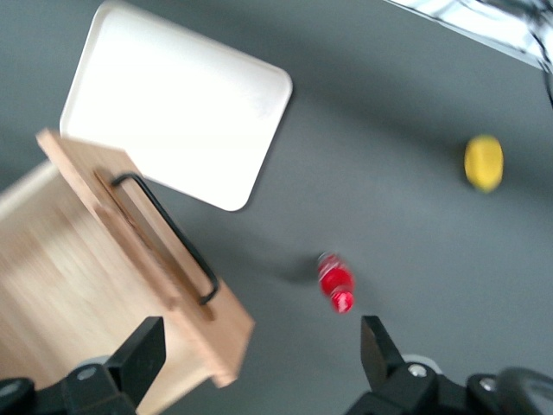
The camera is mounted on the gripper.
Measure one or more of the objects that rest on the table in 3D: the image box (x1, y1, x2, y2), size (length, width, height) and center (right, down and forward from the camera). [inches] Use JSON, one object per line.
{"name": "red bottle", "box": [318, 252, 354, 314], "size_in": [1.8, 1.7, 7.4], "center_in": [3.6, 4.1, 20.8]}
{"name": "yellow object", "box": [465, 135, 504, 193], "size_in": [3.7, 2.1, 1.8], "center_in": [13.7, -3.0, 22.2]}

